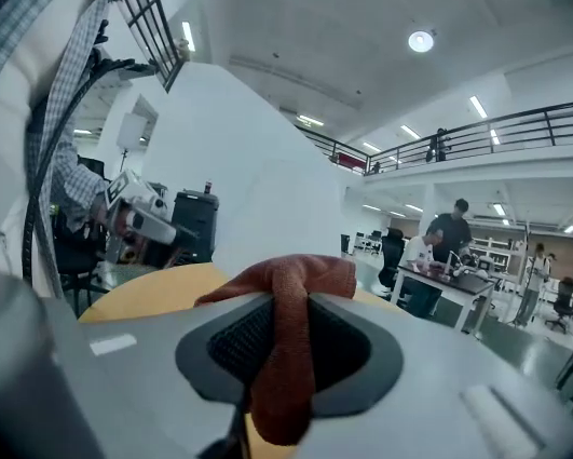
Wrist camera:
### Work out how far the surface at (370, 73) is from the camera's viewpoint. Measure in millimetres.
2996 millimetres

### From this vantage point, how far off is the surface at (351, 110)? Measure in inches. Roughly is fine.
187 inches

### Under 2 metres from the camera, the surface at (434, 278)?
yep

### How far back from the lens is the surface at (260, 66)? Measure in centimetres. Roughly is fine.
371 centimetres

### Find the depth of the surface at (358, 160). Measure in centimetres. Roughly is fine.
447 centimetres

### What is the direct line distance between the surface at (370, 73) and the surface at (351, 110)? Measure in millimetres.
1748 millimetres

